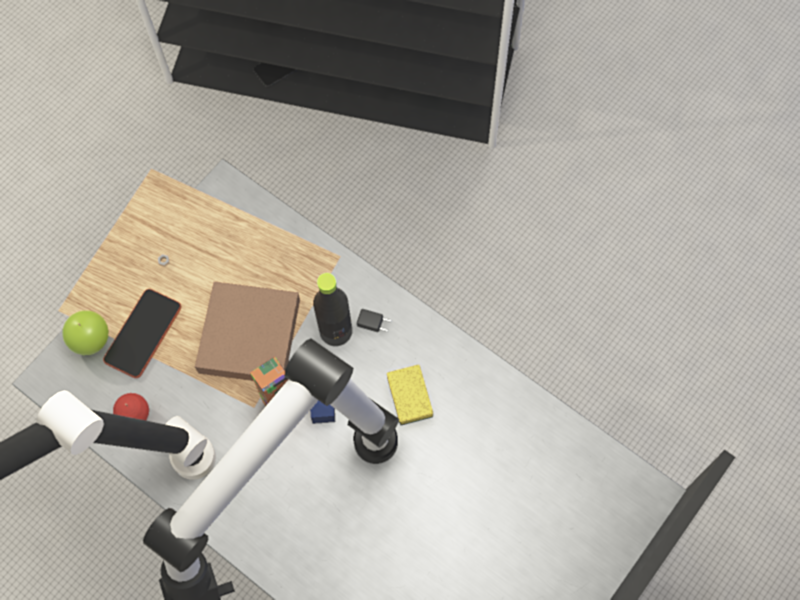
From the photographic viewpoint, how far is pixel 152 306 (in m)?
2.109

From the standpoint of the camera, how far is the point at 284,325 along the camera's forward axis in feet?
6.757

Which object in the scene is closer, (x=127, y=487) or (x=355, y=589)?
(x=355, y=589)

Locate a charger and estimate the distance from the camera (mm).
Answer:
(371, 320), 2083 mm

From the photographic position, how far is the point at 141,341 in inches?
82.08

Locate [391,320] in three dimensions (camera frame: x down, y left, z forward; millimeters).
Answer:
(37, 15, 2091)

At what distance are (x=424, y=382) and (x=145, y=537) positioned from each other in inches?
25.83

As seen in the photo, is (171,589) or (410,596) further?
(410,596)

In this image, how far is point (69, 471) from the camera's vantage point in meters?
2.779

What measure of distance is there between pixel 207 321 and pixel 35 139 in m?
1.312

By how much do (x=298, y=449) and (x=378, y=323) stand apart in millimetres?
264

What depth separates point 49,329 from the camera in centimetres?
291.3

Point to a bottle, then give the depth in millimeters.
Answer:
(332, 312), 1945 millimeters

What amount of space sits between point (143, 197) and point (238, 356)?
1.279ft

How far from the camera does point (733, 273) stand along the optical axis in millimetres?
2943

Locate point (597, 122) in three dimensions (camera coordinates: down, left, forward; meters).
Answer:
(-0.474, -0.527, 3.109)

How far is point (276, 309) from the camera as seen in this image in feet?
6.795

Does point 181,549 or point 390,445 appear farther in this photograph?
point 390,445

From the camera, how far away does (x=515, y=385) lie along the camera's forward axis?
2.054 m
